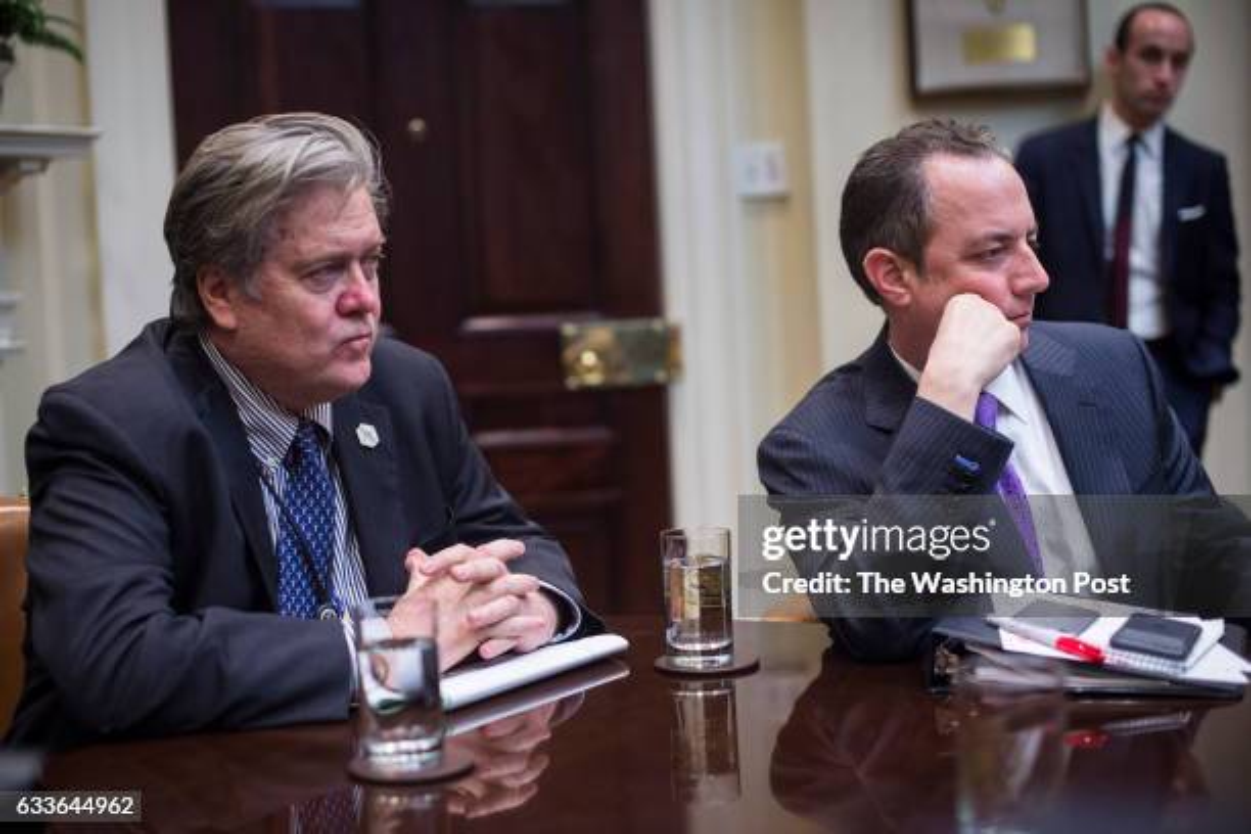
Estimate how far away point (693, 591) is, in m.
1.567
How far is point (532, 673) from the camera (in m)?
1.551
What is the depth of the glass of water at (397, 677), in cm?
122.5
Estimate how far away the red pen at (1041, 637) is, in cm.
142.9
